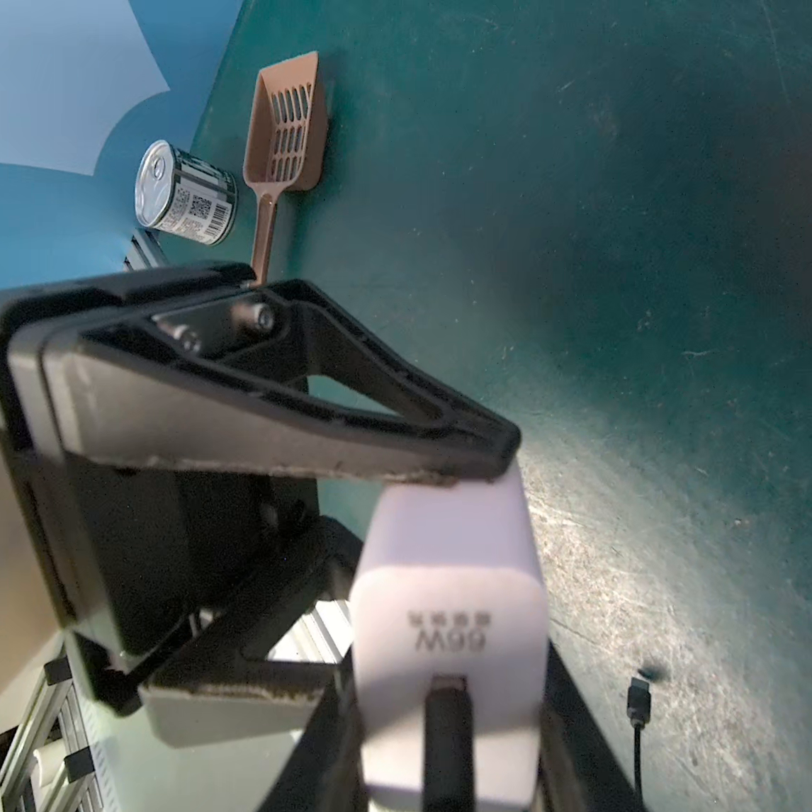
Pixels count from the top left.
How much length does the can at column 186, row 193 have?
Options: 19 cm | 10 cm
10 cm

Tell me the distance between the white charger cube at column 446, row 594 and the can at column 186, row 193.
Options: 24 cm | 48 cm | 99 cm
48 cm

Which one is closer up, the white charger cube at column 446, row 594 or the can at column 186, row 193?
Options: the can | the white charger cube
the white charger cube

